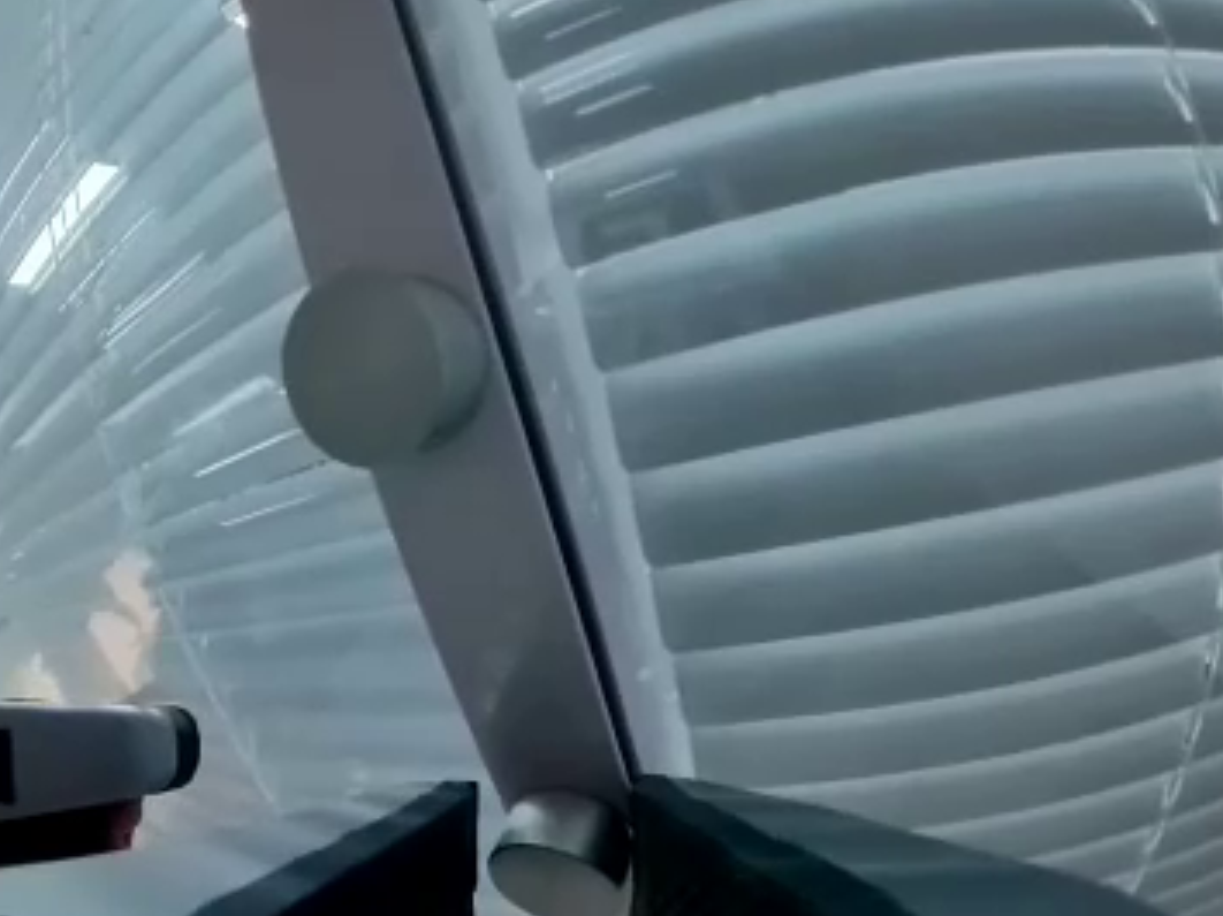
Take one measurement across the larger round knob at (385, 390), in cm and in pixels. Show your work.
Actual size: about 2.9 cm
Edge pixels: (385, 274), (385, 468)
Apparent size = 468 - 274 = 194 px
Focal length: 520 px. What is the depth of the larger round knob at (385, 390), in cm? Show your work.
Distance = focal length * actual size / apparent size = 520 * 2.9 / 194 = 7.8 cm
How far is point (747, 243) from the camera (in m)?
0.078
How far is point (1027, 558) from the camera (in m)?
0.078
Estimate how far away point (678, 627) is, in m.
0.108
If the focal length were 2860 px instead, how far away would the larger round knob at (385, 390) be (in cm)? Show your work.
Distance = focal length * actual size / apparent size = 2860 * 2.9 / 194 = 42.8 cm
